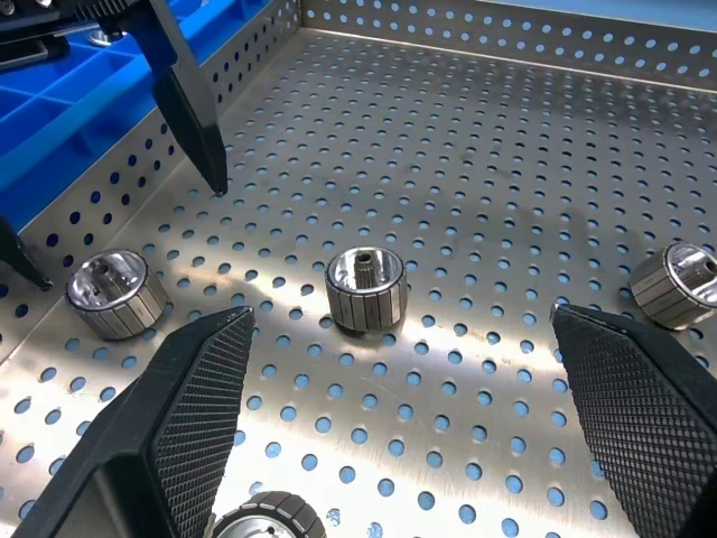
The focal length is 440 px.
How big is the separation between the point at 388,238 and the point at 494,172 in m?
0.098

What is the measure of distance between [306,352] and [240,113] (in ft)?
0.675

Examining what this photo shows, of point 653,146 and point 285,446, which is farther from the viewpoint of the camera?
point 653,146

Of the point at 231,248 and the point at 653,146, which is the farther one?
the point at 653,146

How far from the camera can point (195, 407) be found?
0.069 metres

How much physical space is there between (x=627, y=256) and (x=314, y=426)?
0.668ft

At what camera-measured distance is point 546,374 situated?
0.207 metres

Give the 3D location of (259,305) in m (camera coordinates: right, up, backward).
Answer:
(-0.047, -0.021, -0.229)

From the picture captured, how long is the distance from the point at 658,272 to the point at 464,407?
0.119 metres

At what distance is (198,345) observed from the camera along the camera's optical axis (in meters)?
0.076

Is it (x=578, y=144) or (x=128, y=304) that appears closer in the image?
(x=128, y=304)

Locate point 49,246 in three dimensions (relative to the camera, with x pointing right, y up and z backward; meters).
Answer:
(-0.147, 0.008, -0.215)

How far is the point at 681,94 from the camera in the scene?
376 mm

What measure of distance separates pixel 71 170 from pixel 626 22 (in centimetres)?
42.9

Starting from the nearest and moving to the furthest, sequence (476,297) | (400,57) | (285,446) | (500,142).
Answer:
(285,446), (476,297), (500,142), (400,57)

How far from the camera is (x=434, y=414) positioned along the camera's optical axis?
0.195 m

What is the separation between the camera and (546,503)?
17.3 centimetres

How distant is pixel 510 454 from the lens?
0.604ft

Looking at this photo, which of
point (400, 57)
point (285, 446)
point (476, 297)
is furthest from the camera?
point (400, 57)

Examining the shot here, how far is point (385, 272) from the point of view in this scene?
0.697 feet

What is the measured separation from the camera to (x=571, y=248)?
0.260 meters

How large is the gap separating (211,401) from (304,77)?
344mm

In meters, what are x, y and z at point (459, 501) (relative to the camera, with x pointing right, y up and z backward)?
(0.043, -0.094, -0.173)
